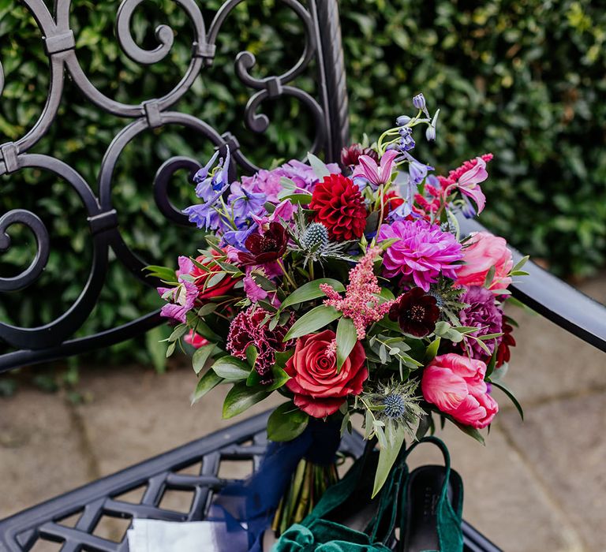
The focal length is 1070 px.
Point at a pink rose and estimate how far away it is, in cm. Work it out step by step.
Location: (323, 374)
Edge pixels: (306, 412), (335, 336)
Size in pixels = √((335 - 306)² + (412 - 336)²) = 81 px
True size ≈ 7.4 cm
Distance from the camera = focal length · true size / size in pixels = 1070 · 7.4 / 81 = 97.8 cm
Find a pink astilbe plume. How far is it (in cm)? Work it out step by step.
Location: (360, 295)
Edge pixels: (357, 337), (370, 248)
Size in pixels = √((370 - 357)² + (337 - 248)²) = 90 px
True size ≈ 8.0 cm
Distance from the camera = focal length · true size / size in pixels = 1070 · 8.0 / 90 = 95.1 cm
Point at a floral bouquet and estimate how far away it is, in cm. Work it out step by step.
Location: (347, 299)
Edge pixels: (151, 274), (511, 321)
Size in pixels = √((511 - 151)² + (321 - 274)²) = 363 px
True size ≈ 33.7 cm
Distance from the camera = focal length · true size / size in pixels = 1070 · 33.7 / 363 = 99.3 cm
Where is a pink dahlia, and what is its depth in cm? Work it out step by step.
Location: (420, 252)
Edge pixels: (379, 240), (459, 265)
Size in pixels = √((459 - 379)² + (265 - 240)²) = 84 px
True size ≈ 7.6 cm
Distance from the camera = focal length · true size / size in pixels = 1070 · 7.6 / 84 = 96.8 cm
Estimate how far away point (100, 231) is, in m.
1.170
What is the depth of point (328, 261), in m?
0.993
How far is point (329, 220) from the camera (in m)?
0.956
